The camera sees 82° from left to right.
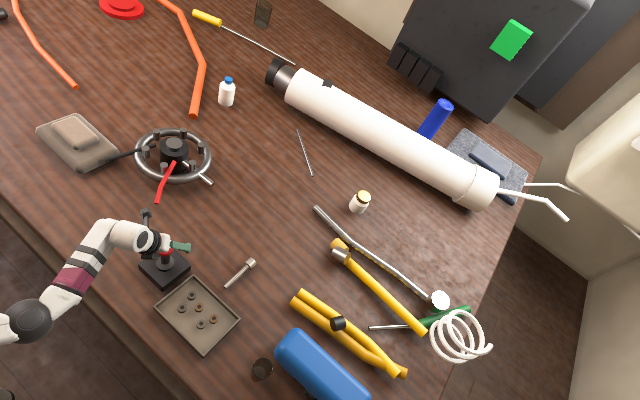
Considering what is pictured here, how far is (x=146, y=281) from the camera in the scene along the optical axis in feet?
3.658

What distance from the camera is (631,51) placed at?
6.482 ft

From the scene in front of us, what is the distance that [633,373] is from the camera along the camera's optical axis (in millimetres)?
1935

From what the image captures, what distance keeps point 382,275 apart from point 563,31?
4.616 ft

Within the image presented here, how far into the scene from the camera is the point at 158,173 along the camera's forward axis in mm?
1271

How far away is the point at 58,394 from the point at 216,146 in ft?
3.905

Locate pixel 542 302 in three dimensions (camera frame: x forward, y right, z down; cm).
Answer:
(259.1, 157.8, 72.7)

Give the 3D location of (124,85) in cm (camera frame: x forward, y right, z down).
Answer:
(156.1, -83.5, -48.9)

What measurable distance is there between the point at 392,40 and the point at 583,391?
102.94 inches

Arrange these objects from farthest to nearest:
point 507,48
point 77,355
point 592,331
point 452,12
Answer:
point 592,331
point 452,12
point 507,48
point 77,355

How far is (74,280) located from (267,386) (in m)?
0.586

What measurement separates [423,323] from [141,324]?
0.909 m

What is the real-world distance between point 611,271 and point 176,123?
312.2 centimetres

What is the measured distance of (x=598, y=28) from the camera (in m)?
1.967

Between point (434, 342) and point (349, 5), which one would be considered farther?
point (349, 5)

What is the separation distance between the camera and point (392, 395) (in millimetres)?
1141

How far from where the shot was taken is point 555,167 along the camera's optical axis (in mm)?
2577

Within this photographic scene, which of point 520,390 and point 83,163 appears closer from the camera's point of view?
point 83,163

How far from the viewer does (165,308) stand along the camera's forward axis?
1.081m

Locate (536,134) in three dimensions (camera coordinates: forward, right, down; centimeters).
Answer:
(253.7, 150.3, -45.5)

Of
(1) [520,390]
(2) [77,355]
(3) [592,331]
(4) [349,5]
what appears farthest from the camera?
(4) [349,5]

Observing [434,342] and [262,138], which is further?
[262,138]

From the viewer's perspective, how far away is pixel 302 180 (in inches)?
61.21
